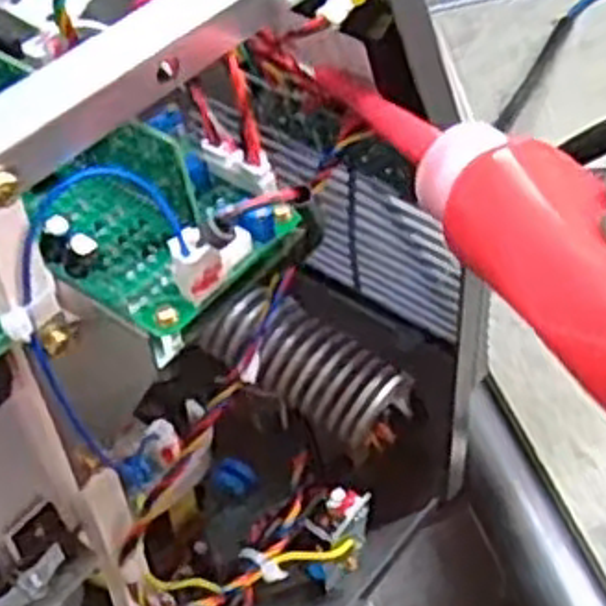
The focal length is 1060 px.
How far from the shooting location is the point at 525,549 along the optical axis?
1.689 feet

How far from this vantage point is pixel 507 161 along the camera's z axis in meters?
0.27

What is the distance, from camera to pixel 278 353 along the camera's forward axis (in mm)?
427

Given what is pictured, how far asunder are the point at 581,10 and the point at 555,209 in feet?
1.88

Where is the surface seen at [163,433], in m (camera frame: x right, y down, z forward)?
(-0.046, 0.043, 0.363)

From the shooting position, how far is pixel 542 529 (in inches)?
20.26

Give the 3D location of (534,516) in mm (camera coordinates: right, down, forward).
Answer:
(114, 105, 518)

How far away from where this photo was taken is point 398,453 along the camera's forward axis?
0.51 meters

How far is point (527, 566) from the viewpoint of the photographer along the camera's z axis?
20.13 inches

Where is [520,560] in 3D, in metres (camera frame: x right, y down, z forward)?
(0.106, 0.126, 0.515)

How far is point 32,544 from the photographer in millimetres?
333

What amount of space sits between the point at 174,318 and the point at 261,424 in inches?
9.39

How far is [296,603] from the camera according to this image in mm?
473

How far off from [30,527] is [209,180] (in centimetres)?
12.0

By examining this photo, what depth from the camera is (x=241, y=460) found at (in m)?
0.50

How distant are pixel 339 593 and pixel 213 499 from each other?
73 mm
